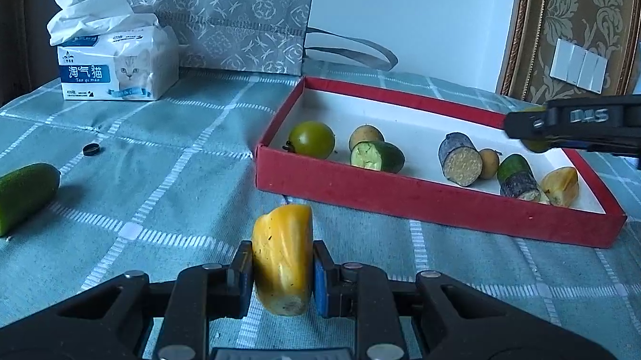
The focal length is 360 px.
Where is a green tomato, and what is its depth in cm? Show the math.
Position in the image: (312, 139)
Edge pixels: (290, 133), (334, 144)
Size in the image = √((334 − 290)² + (144 − 133)²) = 45 px
Real size ≈ 3.6 cm
Distance = focal length × real size / size in the image = 360 × 3.6 / 45 = 28.8 cm
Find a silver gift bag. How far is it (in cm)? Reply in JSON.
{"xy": [234, 31], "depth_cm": 47.0}
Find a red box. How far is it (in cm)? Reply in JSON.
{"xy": [428, 197], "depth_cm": 21.9}
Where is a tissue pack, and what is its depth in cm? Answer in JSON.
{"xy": [115, 69], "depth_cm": 35.6}
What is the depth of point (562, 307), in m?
0.161
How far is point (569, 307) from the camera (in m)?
0.160
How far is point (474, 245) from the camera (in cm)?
21.4
